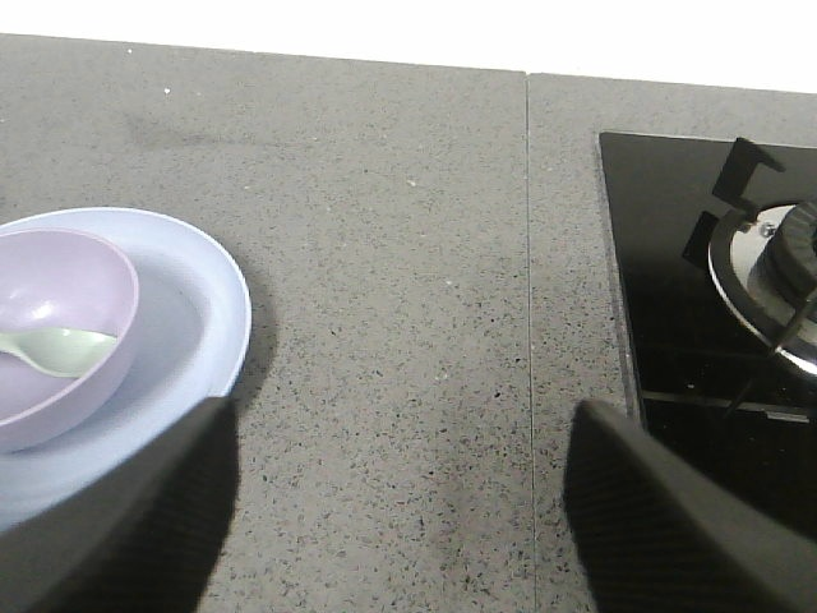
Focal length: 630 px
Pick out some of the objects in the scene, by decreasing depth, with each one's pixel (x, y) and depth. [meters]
black gas stove: [714, 242]; 0.447 m
light blue plate: [193, 322]; 0.392 m
purple bowl: [50, 277]; 0.387 m
light green spoon: [58, 351]; 0.350 m

